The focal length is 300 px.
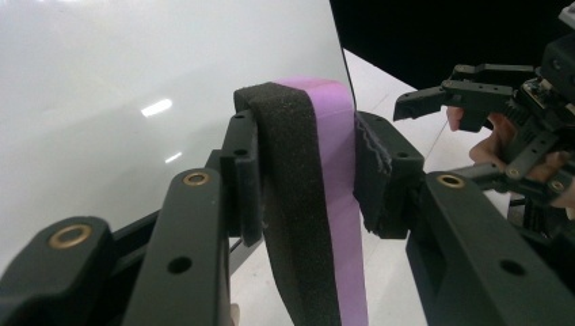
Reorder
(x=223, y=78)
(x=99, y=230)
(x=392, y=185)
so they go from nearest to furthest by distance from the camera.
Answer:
(x=99, y=230) < (x=392, y=185) < (x=223, y=78)

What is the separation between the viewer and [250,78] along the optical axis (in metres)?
0.215

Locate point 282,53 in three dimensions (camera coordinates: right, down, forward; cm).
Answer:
(-0.4, -9.0, 24.1)

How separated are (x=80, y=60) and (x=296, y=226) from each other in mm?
127

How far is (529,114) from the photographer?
0.725ft

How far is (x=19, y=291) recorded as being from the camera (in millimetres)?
48

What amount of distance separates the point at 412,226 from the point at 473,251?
0.095 ft

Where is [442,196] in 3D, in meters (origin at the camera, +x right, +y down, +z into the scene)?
(0.038, 0.008, 0.071)

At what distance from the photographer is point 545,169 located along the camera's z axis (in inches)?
7.60

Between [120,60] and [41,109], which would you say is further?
[120,60]

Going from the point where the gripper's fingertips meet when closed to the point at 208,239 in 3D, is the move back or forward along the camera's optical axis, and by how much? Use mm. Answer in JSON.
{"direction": "back", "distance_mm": 51}

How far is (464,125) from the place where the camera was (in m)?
0.267

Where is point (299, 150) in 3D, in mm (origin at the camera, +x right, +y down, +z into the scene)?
(4, -5, 105)

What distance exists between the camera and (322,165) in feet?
0.357

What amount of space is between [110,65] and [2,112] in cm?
4.8

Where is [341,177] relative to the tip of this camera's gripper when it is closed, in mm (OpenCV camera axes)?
(16, 10, 5)

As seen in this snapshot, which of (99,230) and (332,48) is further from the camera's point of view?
(332,48)

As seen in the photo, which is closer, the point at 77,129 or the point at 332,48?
the point at 77,129

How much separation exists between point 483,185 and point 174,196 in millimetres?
207

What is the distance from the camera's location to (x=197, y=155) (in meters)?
0.185

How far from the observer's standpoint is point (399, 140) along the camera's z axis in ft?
0.310

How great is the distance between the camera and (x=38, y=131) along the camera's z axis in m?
0.127

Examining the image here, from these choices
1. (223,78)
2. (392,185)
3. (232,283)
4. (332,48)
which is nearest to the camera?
(392,185)

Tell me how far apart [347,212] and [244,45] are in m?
0.150

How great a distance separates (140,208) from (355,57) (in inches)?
17.44

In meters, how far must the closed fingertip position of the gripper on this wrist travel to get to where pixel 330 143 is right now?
0.011

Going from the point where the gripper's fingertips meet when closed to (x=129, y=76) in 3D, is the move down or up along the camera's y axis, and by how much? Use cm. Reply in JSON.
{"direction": "up", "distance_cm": 4.1}
